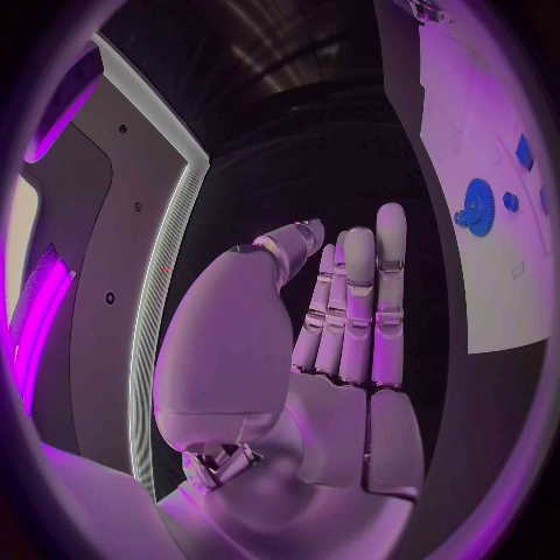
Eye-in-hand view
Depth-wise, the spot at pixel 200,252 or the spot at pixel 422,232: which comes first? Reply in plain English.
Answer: Comparing how far the spot at pixel 200,252 and the spot at pixel 422,232 are from the camera, the nearer is the spot at pixel 422,232.
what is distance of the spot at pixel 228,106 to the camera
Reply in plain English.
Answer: The depth of the spot at pixel 228,106 is 117.9 cm.
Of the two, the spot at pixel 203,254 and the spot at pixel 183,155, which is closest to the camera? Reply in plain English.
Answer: Of the two, the spot at pixel 203,254 and the spot at pixel 183,155, the one nearest the camera is the spot at pixel 203,254.
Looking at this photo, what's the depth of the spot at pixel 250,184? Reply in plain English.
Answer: The spot at pixel 250,184 sits 111.0 cm from the camera.
